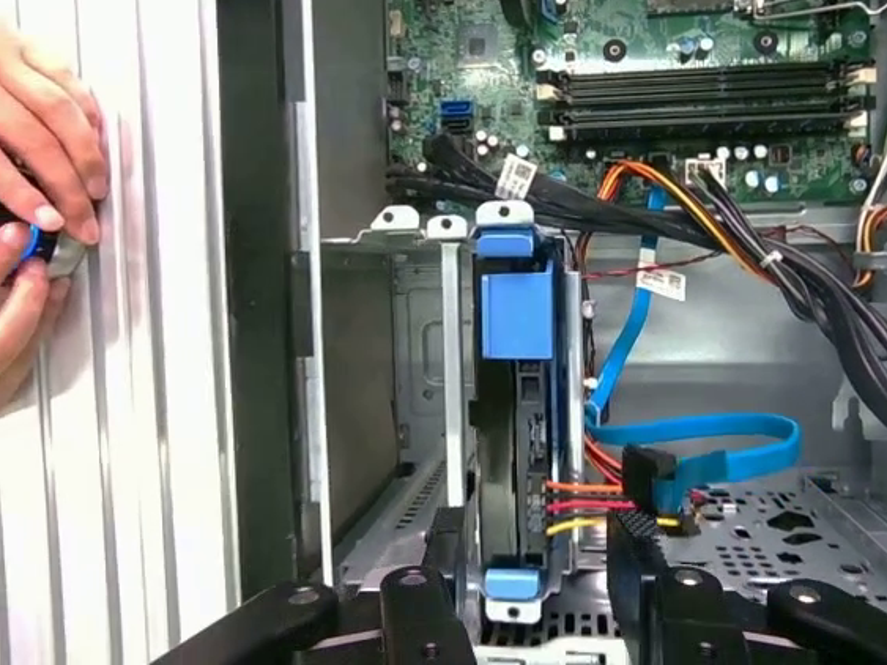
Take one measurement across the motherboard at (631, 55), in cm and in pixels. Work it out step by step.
Real size ≈ 24.3 cm
Edge pixels: (389, 55), (870, 55)
Size in pixels = 870 - 389 = 481 px
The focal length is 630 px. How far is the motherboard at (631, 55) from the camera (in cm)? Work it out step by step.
Distance = focal length · real size / size in pixels = 630 · 24.3 / 481 = 31.8 cm
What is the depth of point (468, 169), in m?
0.271
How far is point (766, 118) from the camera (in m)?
0.292
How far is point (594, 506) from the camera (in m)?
0.194
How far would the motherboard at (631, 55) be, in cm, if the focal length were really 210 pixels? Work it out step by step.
Distance = focal length · real size / size in pixels = 210 · 24.3 / 481 = 10.6 cm
